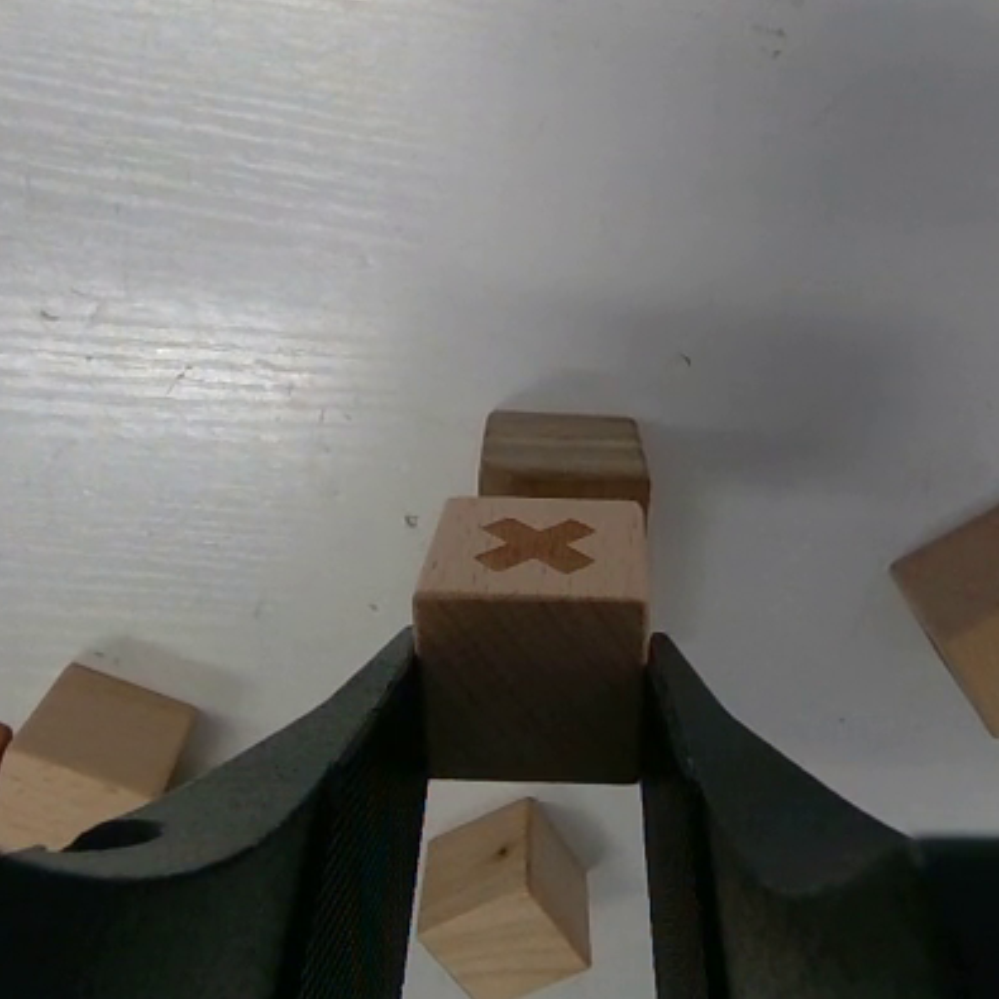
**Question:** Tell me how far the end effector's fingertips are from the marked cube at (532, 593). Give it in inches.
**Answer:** About 0.9 inches

